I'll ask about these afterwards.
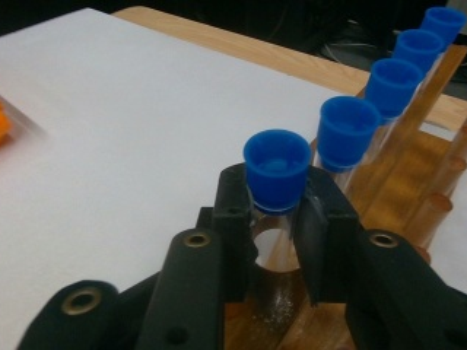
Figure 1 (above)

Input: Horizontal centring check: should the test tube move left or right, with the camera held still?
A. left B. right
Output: A
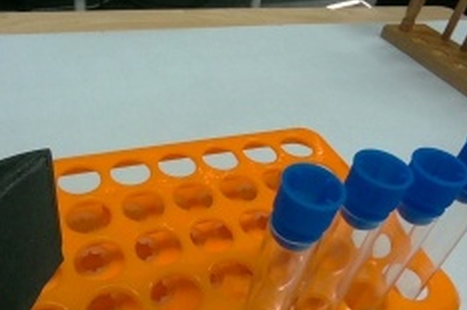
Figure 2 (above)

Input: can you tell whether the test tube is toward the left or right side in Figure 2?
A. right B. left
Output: A
